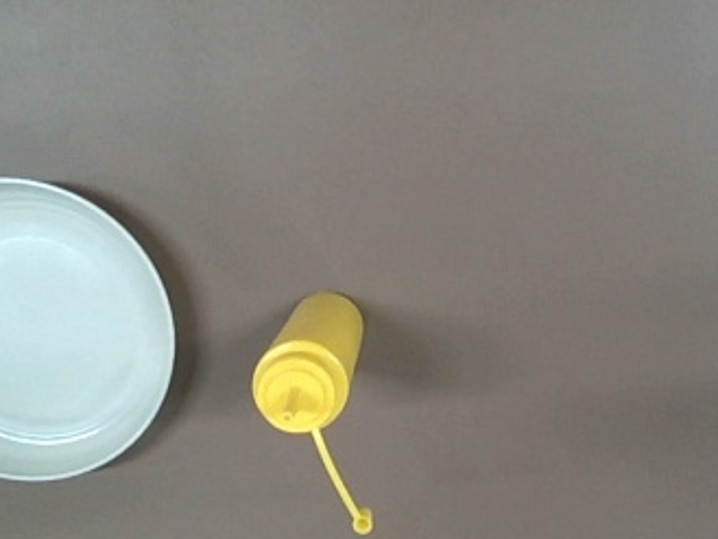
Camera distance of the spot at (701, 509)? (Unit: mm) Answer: 562 mm.
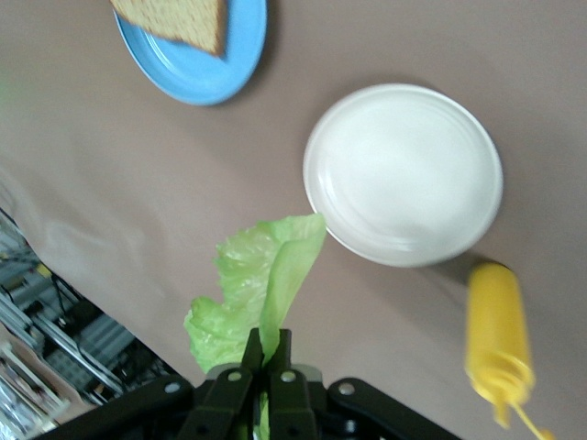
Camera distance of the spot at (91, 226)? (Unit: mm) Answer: 701 mm.
